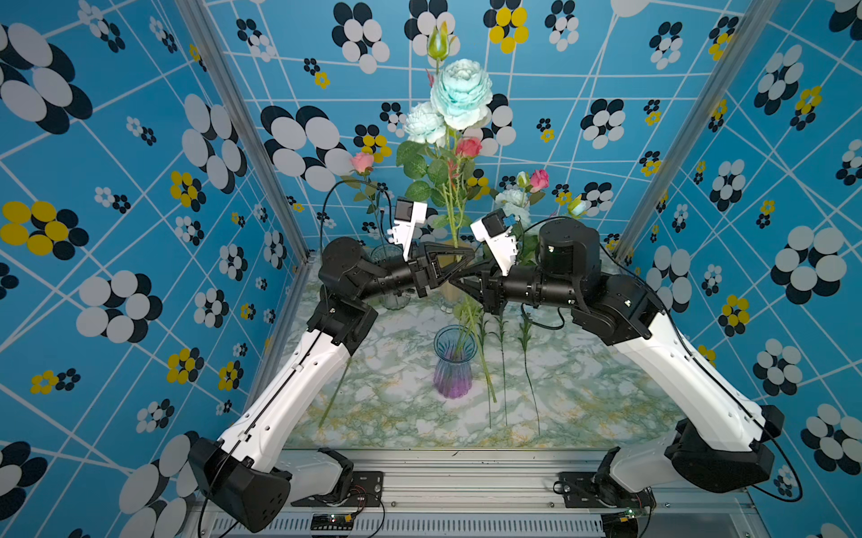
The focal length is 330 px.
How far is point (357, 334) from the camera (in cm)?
49.2
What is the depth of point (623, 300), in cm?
40.6
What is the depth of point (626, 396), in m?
0.89
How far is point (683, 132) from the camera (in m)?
0.90
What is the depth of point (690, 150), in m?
0.91
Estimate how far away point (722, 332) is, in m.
0.81
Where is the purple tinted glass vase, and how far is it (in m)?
(453, 378), 0.910 m
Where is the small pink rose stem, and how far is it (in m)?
(539, 179), 0.788 m
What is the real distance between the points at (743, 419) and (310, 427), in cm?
85.4
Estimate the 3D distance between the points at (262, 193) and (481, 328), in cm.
78.9
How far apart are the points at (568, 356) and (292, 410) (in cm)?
78.6
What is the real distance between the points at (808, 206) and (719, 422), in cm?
52.0
